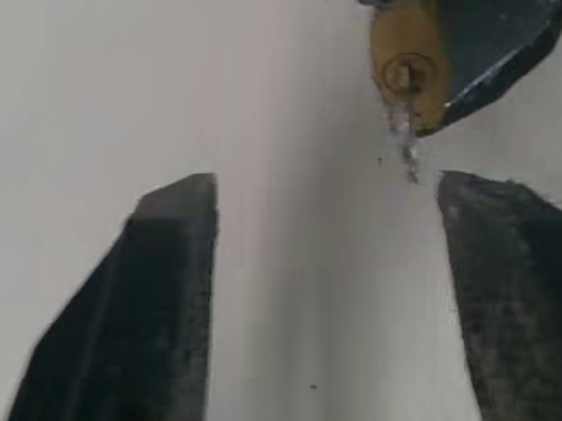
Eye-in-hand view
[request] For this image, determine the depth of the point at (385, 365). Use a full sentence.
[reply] In camera coordinates, the point at (385, 365) has a depth of 189 millimeters.
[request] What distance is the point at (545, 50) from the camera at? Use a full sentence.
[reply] From the lens, the point at (545, 50) is about 118 millimeters away.
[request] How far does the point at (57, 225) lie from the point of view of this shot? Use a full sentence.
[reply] The camera sees the point at (57, 225) at a depth of 227 millimeters.
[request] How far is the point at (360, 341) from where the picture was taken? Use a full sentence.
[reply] The point at (360, 341) lies at roughly 194 millimeters from the camera.
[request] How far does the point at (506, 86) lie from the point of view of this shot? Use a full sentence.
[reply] The point at (506, 86) lies at roughly 118 millimeters from the camera.
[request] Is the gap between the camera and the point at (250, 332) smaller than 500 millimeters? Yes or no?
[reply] Yes.
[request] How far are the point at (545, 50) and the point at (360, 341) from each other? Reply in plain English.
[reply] Straight-line distance, the point at (545, 50) to the point at (360, 341): 102 millimeters.
